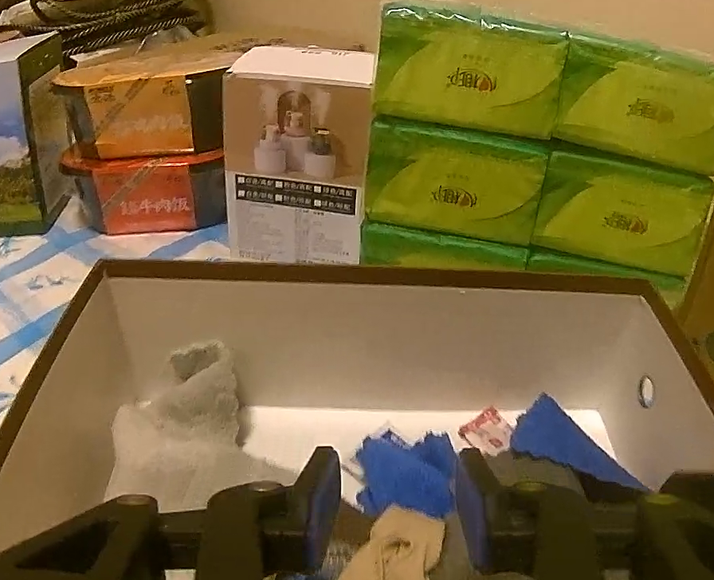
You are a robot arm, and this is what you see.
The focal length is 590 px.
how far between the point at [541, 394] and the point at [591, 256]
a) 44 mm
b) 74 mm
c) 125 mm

c

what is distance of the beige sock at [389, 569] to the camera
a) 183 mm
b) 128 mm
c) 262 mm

c

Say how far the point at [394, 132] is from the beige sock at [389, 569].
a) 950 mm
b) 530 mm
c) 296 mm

c

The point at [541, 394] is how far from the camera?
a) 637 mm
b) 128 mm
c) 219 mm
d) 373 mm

d

